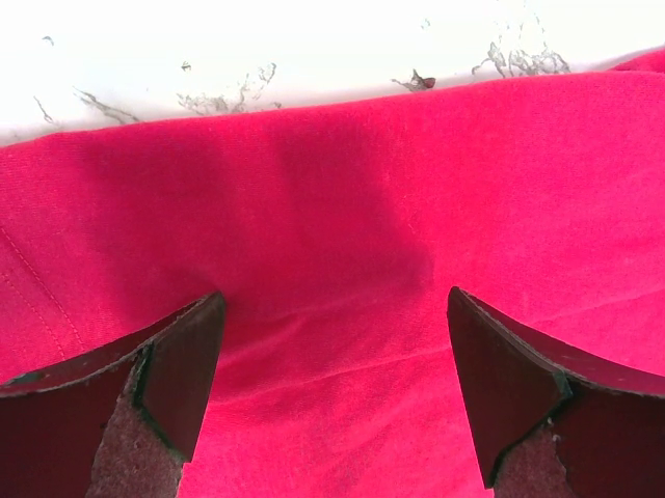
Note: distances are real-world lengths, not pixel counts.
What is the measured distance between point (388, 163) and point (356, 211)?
0.064 ft

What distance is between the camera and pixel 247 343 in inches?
6.03

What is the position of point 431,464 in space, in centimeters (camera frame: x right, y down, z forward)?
(4.5, 10.4, 19.7)

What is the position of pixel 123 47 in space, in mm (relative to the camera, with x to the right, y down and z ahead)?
(-66, -62, 123)

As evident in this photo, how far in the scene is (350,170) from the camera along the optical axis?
13.7 cm

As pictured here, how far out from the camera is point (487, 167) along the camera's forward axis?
14.7 cm

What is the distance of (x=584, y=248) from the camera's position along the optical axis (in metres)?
0.169

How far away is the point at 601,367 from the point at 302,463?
14.3 cm

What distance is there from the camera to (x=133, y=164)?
4.88 inches

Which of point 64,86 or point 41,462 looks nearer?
point 41,462

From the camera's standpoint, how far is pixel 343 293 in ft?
0.505

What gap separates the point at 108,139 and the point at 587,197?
0.172 m

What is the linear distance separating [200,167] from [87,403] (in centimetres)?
7.9

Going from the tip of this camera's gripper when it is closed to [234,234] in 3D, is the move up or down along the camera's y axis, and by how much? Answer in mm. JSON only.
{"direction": "up", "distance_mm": 24}

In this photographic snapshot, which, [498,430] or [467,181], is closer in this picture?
[498,430]

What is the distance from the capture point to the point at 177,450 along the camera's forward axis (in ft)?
0.346

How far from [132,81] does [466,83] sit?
112 mm

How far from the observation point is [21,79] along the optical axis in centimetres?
12.1

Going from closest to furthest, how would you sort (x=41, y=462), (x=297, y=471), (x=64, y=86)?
1. (x=41, y=462)
2. (x=64, y=86)
3. (x=297, y=471)

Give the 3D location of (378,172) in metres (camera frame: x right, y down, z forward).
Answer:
(0.014, -0.027, 0.139)

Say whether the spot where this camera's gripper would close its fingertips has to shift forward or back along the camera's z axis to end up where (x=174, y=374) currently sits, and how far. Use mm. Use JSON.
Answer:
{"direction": "back", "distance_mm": 46}

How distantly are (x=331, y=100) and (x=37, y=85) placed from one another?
0.090 meters

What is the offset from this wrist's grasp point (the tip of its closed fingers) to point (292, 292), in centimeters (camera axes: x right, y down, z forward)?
(-1.5, -0.3, 0.0)

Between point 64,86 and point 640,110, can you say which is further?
point 640,110

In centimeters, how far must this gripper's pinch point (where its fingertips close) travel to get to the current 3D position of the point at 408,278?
3.1

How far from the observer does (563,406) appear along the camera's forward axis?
0.072 metres

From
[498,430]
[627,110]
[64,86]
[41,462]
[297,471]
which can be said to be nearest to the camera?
[41,462]
